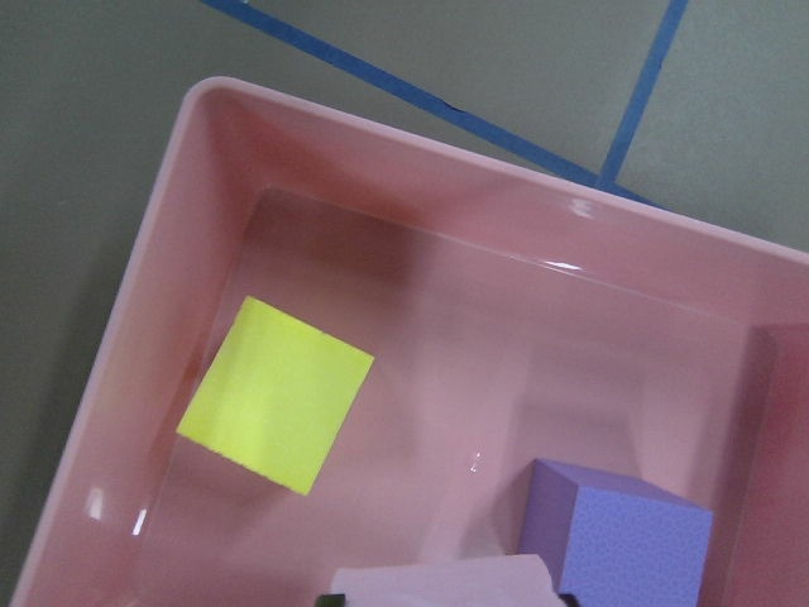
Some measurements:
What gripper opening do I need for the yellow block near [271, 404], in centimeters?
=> 6.0 centimeters.
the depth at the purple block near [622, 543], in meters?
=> 0.255 meters.
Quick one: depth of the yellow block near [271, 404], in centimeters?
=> 25.0 centimeters.
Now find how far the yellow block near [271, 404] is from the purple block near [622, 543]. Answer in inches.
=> 6.4 inches.
